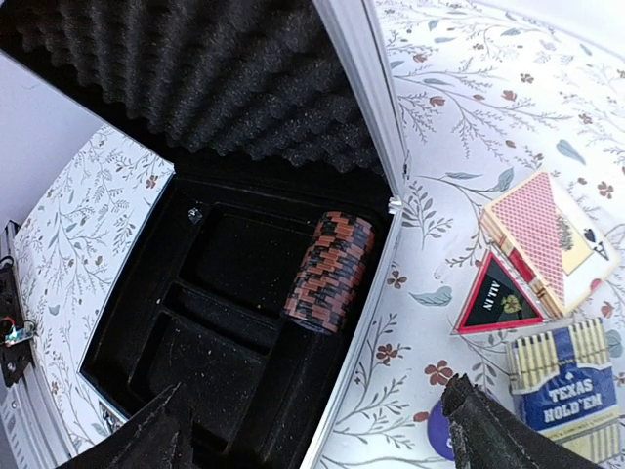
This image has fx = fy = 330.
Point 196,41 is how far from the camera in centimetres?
11.8

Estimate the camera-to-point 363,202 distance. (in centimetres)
20.6

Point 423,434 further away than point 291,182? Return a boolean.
false

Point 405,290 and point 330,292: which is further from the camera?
point 405,290

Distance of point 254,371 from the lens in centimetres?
20.4

